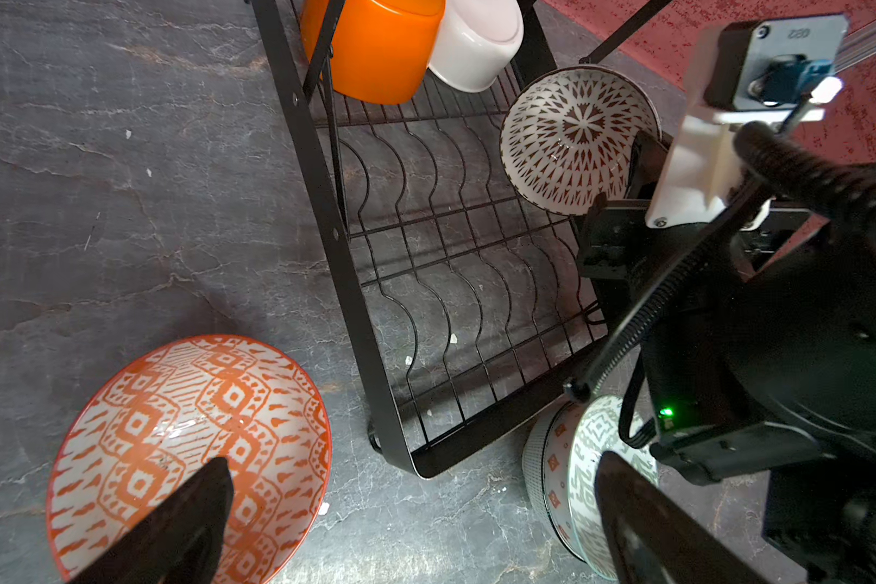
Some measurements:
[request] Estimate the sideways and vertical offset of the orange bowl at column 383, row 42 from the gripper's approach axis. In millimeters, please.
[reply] 19 to the left, 104 up
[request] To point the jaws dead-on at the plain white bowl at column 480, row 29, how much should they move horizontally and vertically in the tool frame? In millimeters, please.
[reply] 66 to the right, 118 up
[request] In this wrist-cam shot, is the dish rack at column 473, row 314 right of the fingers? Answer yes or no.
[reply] yes
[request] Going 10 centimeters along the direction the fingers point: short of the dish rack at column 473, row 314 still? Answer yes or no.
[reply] yes
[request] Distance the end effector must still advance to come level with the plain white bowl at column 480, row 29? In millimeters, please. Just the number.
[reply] 325
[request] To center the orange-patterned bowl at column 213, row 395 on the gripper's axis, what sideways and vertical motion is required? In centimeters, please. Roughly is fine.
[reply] 12 to the left, 7 down
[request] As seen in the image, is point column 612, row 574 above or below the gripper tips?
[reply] below
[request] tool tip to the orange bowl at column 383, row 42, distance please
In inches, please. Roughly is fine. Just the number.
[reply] 11
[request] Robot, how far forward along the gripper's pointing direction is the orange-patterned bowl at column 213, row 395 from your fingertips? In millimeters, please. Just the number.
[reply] 102
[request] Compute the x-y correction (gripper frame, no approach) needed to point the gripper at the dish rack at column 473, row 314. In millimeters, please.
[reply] 61 to the right, 107 down
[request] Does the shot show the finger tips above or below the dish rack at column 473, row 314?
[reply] below
